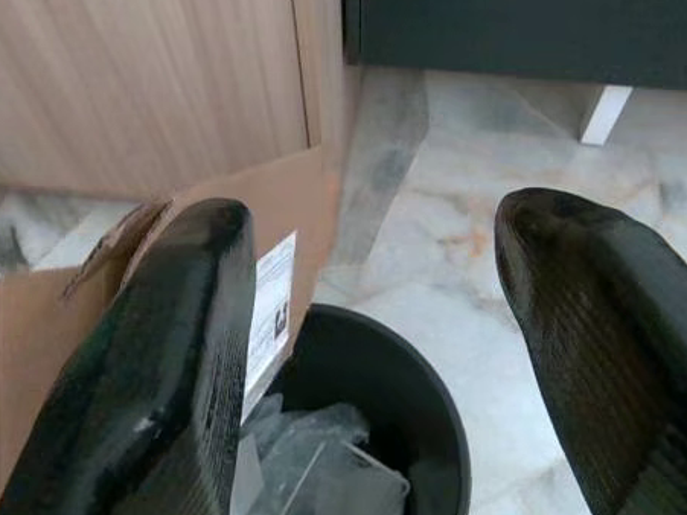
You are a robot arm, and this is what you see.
distance from camera to the point at [597, 107]: 0.913 m
farther target (the point at [86, 207], the point at [308, 500]): the point at [86, 207]
the point at [261, 78] distance to camera: 0.626 m
